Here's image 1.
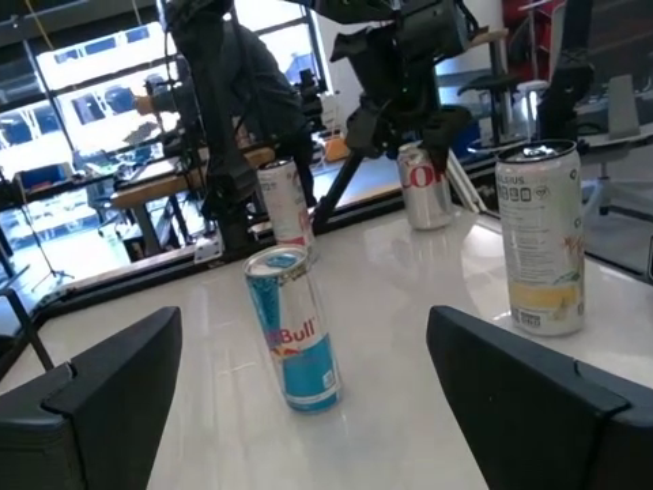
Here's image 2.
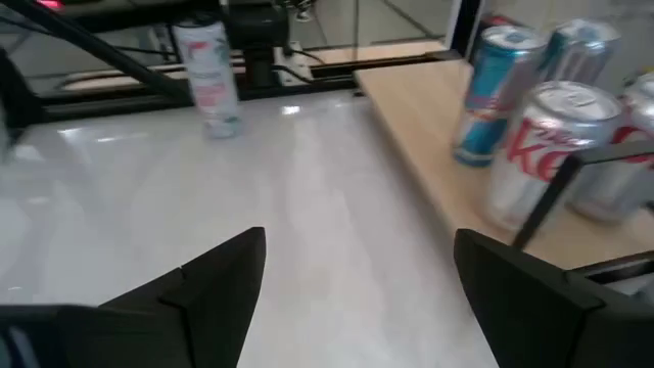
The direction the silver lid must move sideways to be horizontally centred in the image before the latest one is left.
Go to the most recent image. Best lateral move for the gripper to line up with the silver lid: right.
